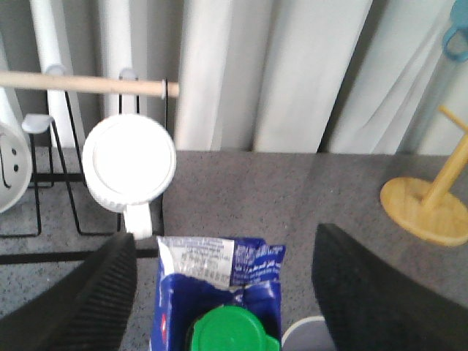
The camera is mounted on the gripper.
Horizontally in the photo, is the path from the cup located at (129,150) to the white mug located at (15,155) to the right or to the left? Answer in JSON.

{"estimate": "left"}

In the robot's view, is the cup located at (129,150) narrower than 2 inches? Answer in JSON.

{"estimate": false}

